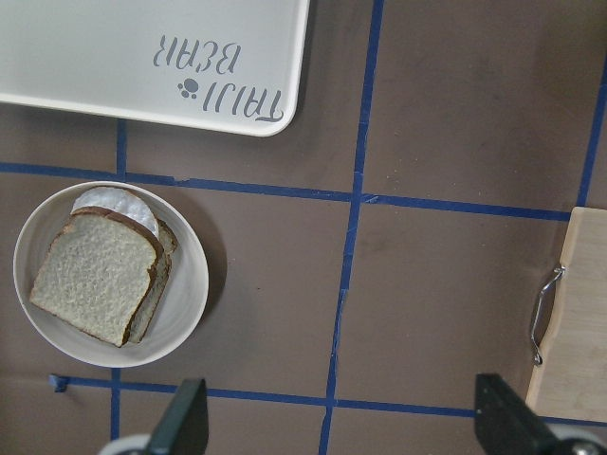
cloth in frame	No.
camera depth of the spot at (532, 162)	18 inches.
viewer distance to the plate	18 inches.
the bread at (95, 269) / the spot at (211, 154) distance	6 inches.
camera-to-spot at (521, 315) distance	19 inches.
